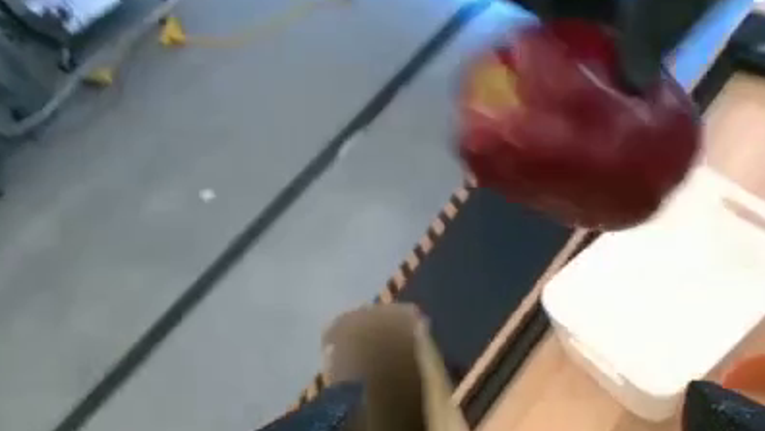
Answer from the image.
In which direction and by how much should the end effector translate sideways to align with the fruit at pixel 578,124? Use centimetres. 2.6 to the right
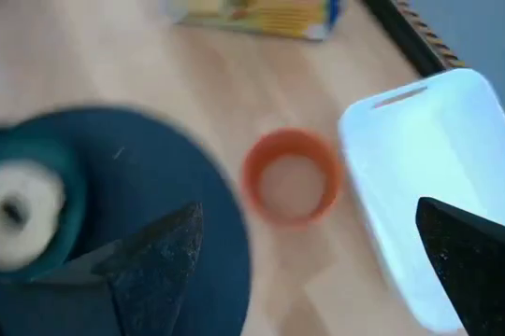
In which direction and by how much should the end effector translate sideways to align with the white tray at pixel 446,168? Use centimetres. 17.9 to the right
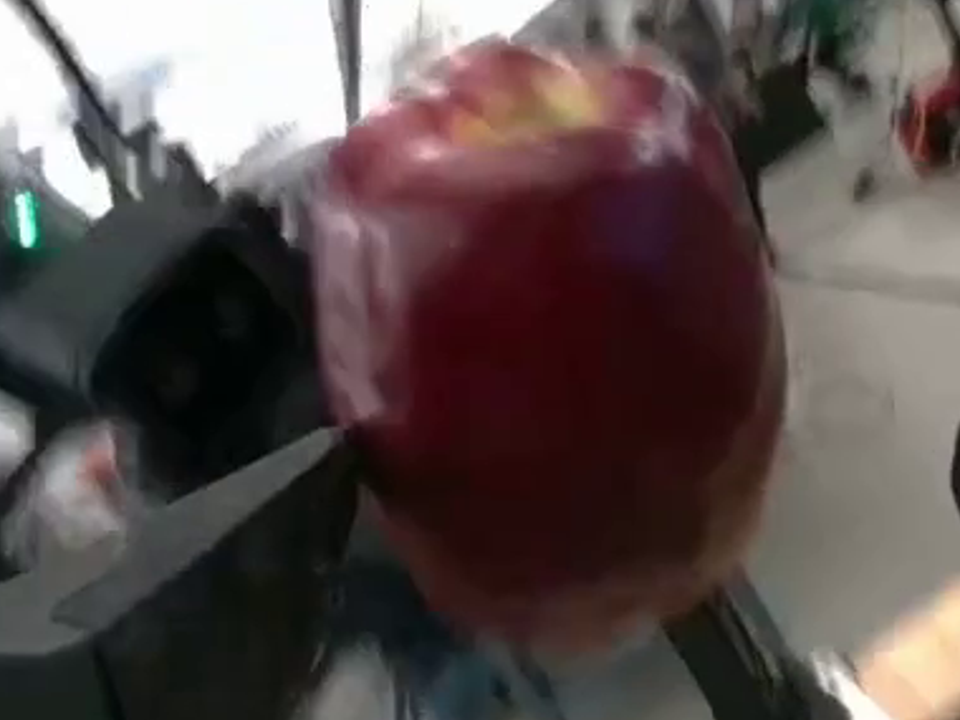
In which direction and by how much should the end effector translate sideways to align with the apple at pixel 546,339? Use centimetres. 1.3 to the left
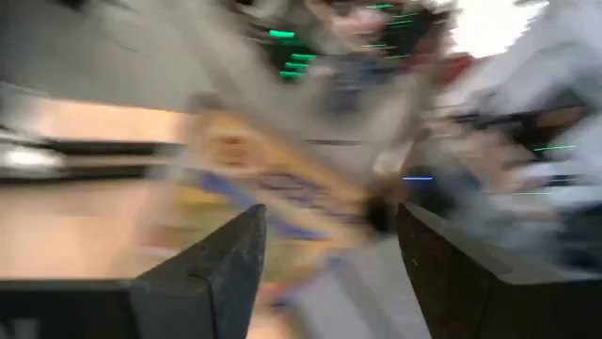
In which direction and by how much should the end effector translate sideways to align with the box at pixel 273,197? Use centimetres. 3.7 to the left
